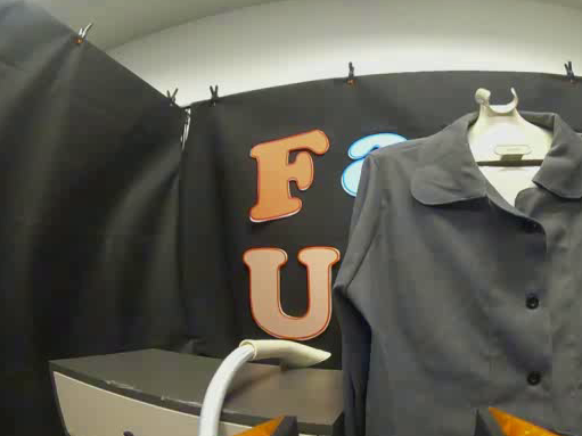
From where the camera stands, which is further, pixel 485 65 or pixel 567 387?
pixel 485 65

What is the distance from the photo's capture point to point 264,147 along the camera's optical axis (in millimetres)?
1253

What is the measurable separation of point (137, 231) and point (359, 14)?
1.473 m

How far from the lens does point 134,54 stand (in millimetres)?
1980

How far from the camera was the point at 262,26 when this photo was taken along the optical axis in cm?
169.7

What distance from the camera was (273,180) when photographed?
119.8 cm

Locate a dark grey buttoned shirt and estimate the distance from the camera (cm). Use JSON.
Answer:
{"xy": [516, 321], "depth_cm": 31.0}

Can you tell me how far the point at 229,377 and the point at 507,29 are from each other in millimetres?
1877

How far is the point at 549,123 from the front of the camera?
407mm

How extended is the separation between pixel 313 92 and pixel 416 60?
1.600ft

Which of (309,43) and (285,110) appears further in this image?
(309,43)

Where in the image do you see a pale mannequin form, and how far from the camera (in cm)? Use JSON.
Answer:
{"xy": [507, 136], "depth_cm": 41.9}

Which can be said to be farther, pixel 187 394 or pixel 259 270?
pixel 259 270

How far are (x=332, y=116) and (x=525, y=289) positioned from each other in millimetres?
1012

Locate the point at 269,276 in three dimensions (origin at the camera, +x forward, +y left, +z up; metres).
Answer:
(1.109, 0.068, -0.196)

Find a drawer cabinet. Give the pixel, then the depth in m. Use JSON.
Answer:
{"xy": [152, 412], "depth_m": 0.406}

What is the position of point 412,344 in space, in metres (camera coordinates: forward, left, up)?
(0.350, -0.123, -0.150)

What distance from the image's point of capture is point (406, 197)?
1.389 ft

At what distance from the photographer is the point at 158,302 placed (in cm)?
113.2

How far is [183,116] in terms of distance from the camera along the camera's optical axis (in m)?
1.411
